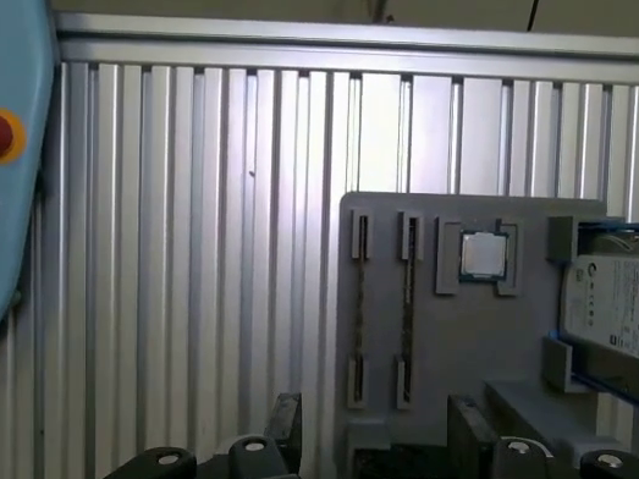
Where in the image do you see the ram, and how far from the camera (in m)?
(359, 314), 0.364 m

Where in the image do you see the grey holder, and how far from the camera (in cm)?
(462, 348), 36.4 cm

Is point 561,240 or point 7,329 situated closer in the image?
point 561,240

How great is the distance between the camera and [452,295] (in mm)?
364

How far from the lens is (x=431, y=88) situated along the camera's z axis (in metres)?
0.371

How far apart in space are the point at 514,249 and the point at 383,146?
0.416 feet

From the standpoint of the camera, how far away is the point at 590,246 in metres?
0.323

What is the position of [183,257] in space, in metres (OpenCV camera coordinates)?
(-0.103, 0.014, 0.373)

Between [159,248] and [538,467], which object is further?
[159,248]

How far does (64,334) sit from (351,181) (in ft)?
0.825

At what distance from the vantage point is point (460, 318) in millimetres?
364

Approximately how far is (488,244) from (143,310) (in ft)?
0.873

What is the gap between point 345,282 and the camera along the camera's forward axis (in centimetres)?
36.6

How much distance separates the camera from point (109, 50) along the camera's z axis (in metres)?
0.375

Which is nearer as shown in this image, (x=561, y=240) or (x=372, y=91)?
(x=561, y=240)

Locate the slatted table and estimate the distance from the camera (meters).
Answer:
[193, 265], 0.374 meters

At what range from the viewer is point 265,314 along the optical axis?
37.3cm

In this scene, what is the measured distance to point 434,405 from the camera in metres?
0.365

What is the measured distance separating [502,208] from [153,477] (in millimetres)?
328

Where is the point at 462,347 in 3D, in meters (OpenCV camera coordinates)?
(0.110, 0.083, 0.364)
